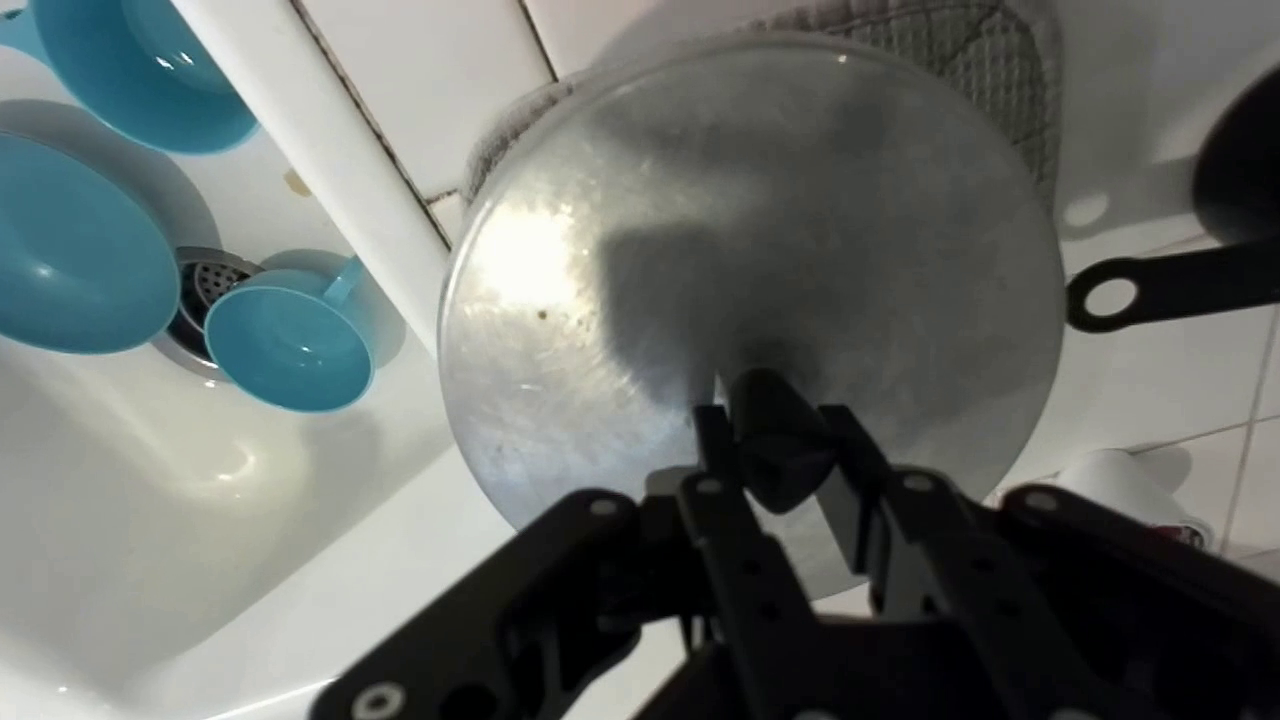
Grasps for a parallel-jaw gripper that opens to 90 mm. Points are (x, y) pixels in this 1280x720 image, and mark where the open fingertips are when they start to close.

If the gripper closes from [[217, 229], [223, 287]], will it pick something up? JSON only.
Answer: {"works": false, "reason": "finger_hits_object"}

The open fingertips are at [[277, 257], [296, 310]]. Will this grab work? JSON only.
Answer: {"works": true}

